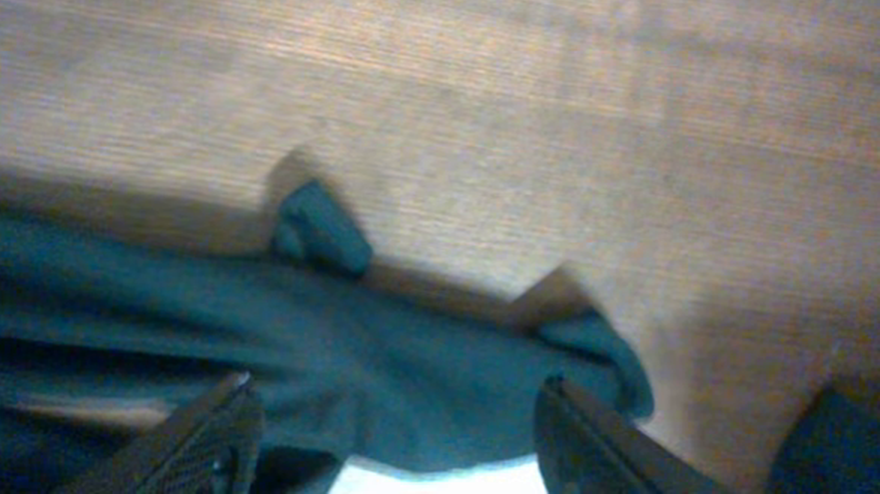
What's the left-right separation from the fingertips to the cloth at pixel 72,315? 138 mm to the left
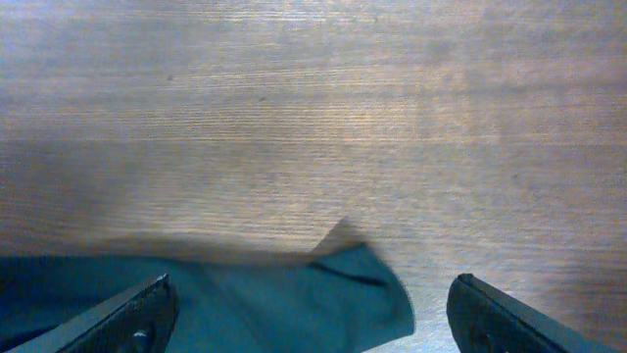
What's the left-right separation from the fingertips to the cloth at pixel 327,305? 11 mm to the right
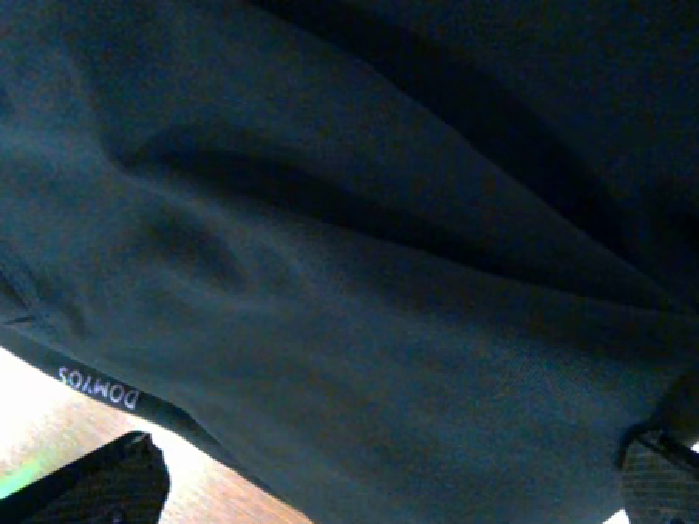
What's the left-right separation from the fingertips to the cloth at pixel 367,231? 5 mm to the left
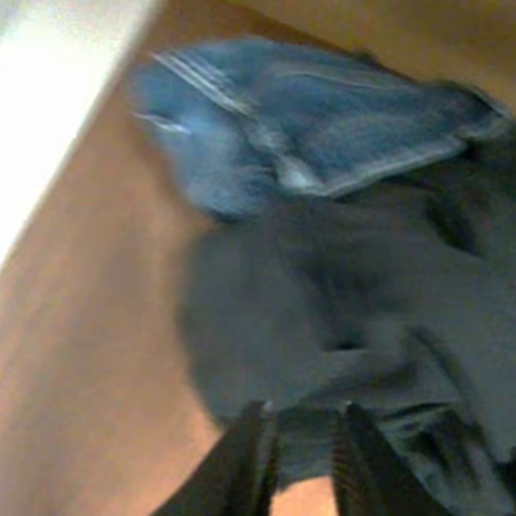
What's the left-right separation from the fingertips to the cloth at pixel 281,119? 13 mm to the left
